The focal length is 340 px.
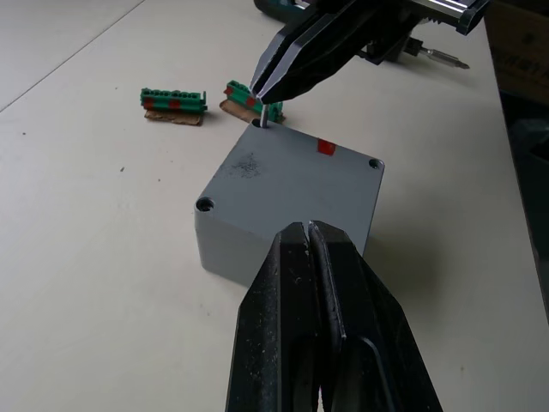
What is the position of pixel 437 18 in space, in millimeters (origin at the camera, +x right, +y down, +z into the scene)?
(74, -84, 151)

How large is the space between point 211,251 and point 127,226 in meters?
0.07

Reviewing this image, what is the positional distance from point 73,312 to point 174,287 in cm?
5.0

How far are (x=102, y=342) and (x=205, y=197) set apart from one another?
8.8 centimetres

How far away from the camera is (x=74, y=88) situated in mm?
264

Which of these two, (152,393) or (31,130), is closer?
(152,393)

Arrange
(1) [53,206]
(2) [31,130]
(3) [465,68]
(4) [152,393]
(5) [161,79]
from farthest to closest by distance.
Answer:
(3) [465,68] → (5) [161,79] → (2) [31,130] → (1) [53,206] → (4) [152,393]

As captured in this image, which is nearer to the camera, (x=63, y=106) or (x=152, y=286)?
(x=152, y=286)

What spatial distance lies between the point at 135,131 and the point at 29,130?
0.07 m

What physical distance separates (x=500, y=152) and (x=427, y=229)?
0.13m

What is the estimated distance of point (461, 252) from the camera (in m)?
0.22

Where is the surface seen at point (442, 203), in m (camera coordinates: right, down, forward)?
(0.123, -0.001, 0.246)

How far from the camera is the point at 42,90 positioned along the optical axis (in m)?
0.26

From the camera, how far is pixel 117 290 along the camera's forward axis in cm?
17.8

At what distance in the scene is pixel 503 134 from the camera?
0.31 meters

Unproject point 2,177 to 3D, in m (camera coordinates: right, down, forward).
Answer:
(-0.171, -0.017, 0.208)

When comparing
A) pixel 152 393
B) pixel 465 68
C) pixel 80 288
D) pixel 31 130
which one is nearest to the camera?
pixel 152 393

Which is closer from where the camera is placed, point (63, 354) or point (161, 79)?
point (63, 354)

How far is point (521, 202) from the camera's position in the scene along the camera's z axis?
258mm

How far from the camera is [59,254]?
18.4 centimetres

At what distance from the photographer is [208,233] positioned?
0.16 m

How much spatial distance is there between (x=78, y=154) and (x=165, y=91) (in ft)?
0.25

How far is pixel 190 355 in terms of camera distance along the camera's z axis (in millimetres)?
164
